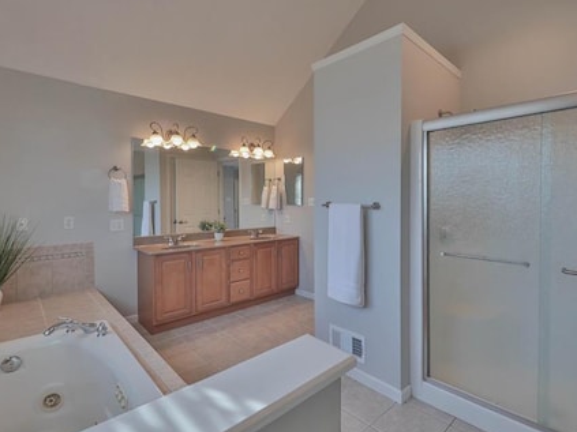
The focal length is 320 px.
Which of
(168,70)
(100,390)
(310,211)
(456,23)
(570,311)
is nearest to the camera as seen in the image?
(570,311)

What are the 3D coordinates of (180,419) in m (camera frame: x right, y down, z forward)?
(-0.20, 0.40, 0.68)

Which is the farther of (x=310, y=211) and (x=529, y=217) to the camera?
(x=310, y=211)

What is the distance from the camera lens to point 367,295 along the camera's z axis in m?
2.26

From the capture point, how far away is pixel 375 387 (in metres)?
2.20

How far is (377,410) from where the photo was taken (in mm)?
1998

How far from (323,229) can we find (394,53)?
1403 millimetres

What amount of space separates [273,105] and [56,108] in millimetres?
2235

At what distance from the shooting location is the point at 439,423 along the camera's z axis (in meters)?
1.85

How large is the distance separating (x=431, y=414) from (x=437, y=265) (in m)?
0.92

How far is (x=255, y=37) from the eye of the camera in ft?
10.6

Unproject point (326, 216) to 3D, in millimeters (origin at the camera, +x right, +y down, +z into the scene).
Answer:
(338, -6, 2582)

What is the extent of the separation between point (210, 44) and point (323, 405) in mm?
3225

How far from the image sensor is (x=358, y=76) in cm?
221

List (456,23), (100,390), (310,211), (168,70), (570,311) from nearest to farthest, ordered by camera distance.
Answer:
(570,311) < (100,390) < (456,23) < (168,70) < (310,211)

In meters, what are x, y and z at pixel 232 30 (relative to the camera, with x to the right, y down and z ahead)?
(-0.51, -1.80, 3.08)

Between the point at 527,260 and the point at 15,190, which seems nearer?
the point at 527,260

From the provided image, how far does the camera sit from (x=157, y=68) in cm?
316

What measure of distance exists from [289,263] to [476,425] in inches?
107

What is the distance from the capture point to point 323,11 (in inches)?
127

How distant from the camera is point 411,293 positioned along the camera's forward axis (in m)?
2.08

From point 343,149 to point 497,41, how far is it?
5.22ft

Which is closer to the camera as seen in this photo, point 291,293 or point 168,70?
point 168,70
